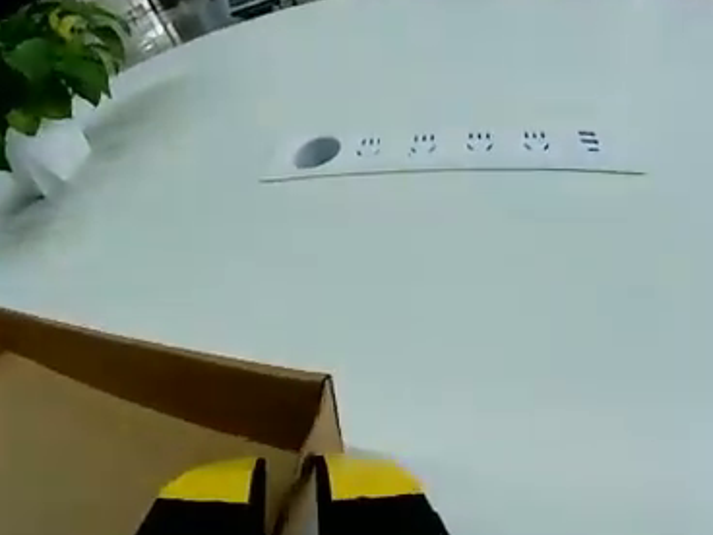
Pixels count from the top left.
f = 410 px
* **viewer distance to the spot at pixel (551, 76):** 0.339 m
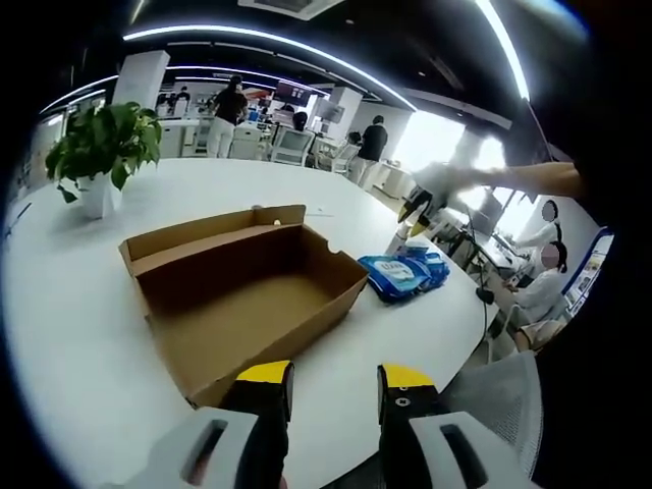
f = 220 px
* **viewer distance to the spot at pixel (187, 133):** 2.168 m
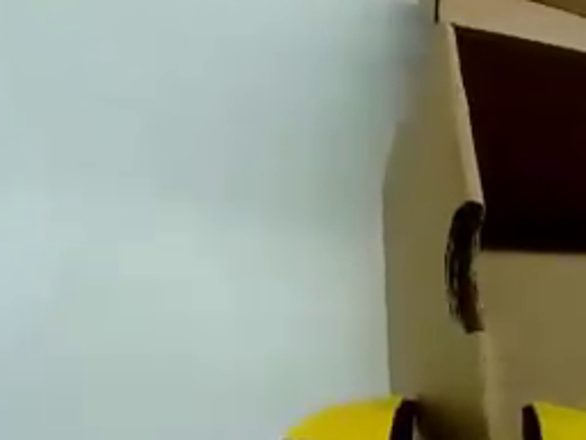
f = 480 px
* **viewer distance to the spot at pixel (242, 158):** 0.210 m
